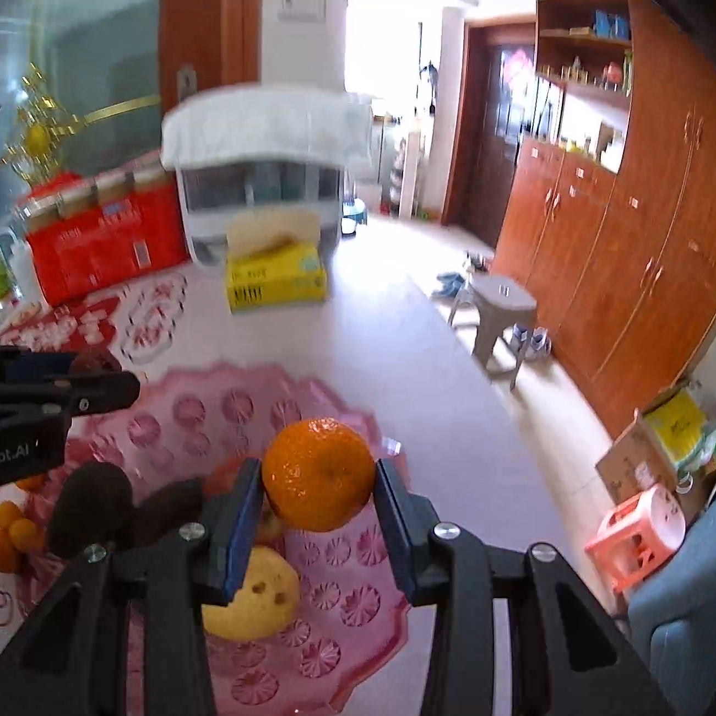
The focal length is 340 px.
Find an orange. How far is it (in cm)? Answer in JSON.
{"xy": [318, 466], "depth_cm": 10.0}
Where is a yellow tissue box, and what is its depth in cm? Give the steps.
Location: (284, 274)
Edges: (225, 281), (324, 269)
Size in the image = √((324 - 225)² + (281 - 269)²) = 100 px
Physical size ≈ 13.0 cm
Distance from the camera = focal length × physical size / size in the image = 340 × 13.0 / 100 = 44.2 cm
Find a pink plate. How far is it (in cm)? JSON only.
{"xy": [189, 421], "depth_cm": 27.2}
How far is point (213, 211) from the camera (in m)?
0.43
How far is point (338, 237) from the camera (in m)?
0.52
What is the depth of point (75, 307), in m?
0.47
